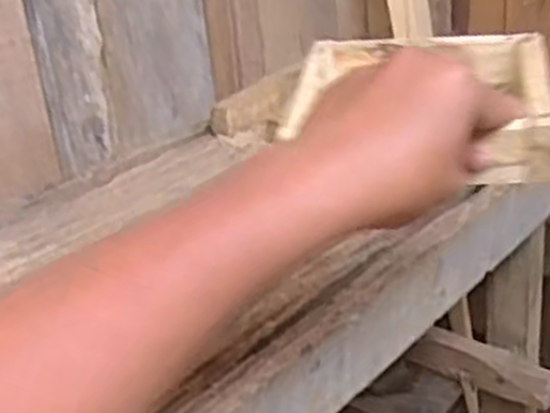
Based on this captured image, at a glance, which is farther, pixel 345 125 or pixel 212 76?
pixel 212 76

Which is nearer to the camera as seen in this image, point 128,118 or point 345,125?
point 345,125

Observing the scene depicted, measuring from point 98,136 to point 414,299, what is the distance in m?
0.436

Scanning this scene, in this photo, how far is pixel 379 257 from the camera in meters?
0.612

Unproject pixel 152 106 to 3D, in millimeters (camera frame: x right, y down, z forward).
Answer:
(-137, -111, 959)

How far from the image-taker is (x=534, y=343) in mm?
921

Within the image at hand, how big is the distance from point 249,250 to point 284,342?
0.664 ft

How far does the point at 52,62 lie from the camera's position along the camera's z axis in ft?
2.801

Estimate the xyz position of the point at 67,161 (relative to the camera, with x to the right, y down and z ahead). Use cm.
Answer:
(-21.4, -4.6, 88.6)

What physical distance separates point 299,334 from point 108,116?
471 mm

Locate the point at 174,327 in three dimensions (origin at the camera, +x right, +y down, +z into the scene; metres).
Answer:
(-0.038, 0.046, 0.313)

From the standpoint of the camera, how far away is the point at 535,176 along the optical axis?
17.72 inches

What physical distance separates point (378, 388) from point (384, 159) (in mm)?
1063

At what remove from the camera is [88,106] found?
89.8 cm

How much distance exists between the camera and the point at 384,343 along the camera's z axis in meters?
0.608

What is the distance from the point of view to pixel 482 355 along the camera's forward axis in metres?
0.926

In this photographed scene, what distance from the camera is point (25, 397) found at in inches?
10.87

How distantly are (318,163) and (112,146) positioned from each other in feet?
2.017

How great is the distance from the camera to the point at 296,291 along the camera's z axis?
57.2cm

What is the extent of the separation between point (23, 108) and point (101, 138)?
4.04 inches
